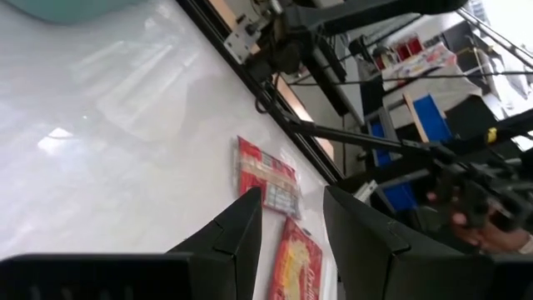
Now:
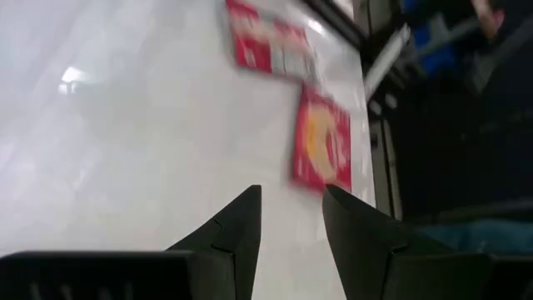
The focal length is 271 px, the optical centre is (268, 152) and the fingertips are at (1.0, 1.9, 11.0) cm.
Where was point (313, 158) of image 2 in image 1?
[287, 291]
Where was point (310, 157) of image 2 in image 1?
[284, 291]
